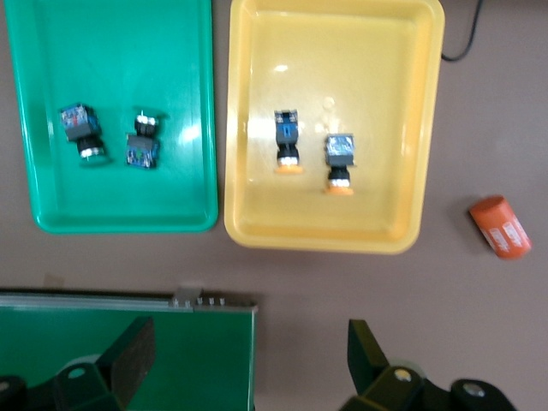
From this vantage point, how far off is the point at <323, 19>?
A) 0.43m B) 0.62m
A

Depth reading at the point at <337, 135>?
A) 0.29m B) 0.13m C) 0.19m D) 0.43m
D

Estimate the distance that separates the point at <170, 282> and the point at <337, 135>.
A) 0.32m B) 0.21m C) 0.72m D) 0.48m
A

